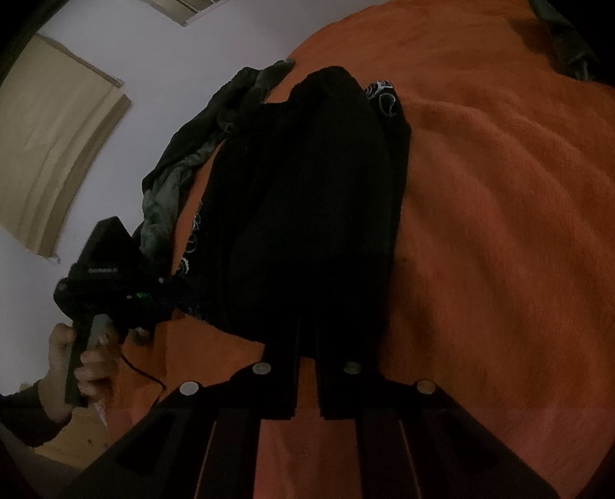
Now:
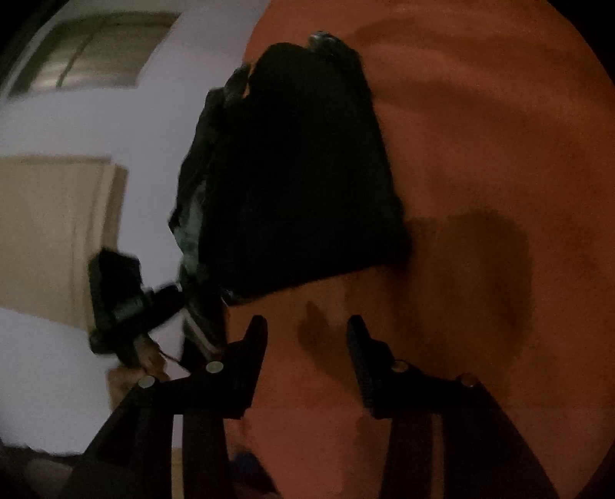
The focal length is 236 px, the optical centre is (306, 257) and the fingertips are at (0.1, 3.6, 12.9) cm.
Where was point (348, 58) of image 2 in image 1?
[400, 125]
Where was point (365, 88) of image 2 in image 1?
[403, 170]
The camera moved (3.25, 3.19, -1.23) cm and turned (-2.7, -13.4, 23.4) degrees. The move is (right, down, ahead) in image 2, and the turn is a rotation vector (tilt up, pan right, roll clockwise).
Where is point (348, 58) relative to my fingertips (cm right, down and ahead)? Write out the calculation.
In image 1: (400, 125)
Lens distortion: too large to triangulate
Estimated depth ≈ 15.7 cm
Right of the camera ≈ 3.9 cm
Down from the camera ≈ -18.4 cm
Offset = (right, down, depth) - fingertips = (3.9, -18.4, 15.7) - (0.1, 3.6, 12.9) = (3.8, -22.0, 2.8) cm
Between the fingers? no
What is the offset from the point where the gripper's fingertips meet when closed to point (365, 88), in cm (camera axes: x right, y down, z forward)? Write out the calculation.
In image 1: (403, 170)
Lens distortion: too large to triangulate
Estimated depth ≈ 15.4 cm
Right of the camera ≈ 4.9 cm
Down from the camera ≈ -14.1 cm
Offset = (right, down, depth) - fingertips = (4.9, -14.1, 15.4) - (0.1, 3.6, 12.9) = (4.8, -17.7, 2.5) cm
Between the fingers? no
